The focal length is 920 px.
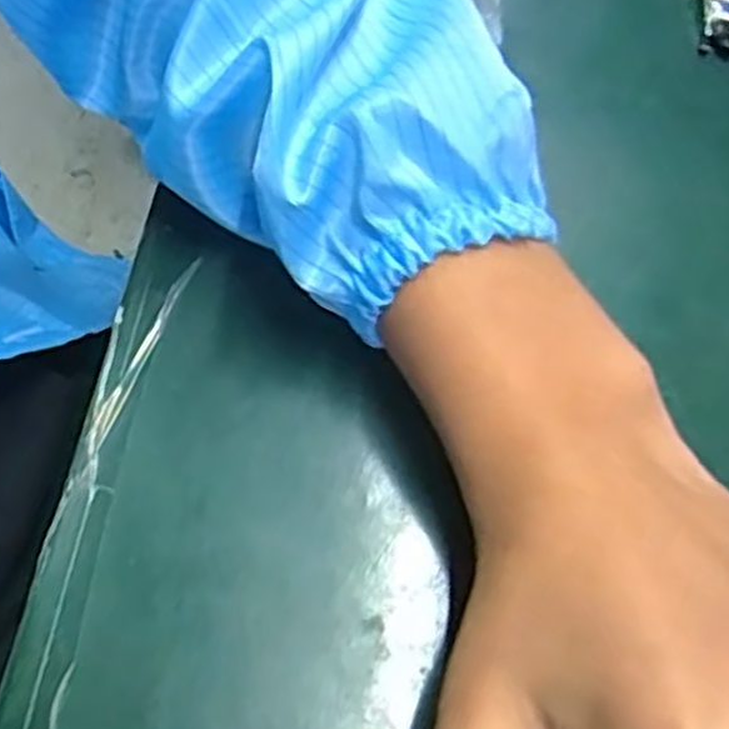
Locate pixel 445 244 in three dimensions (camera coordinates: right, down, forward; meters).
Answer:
(0.019, -0.031, 0.237)

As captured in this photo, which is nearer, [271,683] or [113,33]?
[271,683]

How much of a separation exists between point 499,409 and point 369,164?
0.068 m

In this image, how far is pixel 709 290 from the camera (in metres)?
0.295

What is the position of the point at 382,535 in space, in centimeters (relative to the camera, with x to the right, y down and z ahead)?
(0.3, 4.5, 25.1)

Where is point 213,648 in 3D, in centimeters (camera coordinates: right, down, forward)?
(-3.9, 7.1, 23.1)

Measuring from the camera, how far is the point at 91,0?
0.284m

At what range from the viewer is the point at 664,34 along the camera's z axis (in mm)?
367

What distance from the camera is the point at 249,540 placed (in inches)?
9.67

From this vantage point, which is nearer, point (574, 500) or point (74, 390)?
point (574, 500)

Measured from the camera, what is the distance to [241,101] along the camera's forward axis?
0.246 meters

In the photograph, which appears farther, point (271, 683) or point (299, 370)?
point (299, 370)

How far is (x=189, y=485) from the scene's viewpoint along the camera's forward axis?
0.252 m

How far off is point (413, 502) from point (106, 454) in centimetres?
8.6

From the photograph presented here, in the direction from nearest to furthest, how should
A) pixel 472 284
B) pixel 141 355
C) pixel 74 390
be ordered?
1. pixel 472 284
2. pixel 141 355
3. pixel 74 390

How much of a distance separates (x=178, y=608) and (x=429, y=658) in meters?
0.064

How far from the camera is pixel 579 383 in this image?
0.228 metres

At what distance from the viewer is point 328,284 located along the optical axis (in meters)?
0.247

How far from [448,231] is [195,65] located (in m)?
0.084

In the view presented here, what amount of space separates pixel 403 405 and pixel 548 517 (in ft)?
0.234

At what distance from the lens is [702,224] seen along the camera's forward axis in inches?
12.14

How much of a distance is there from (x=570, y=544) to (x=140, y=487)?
11.4 centimetres

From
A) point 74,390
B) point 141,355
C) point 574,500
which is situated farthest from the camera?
point 74,390
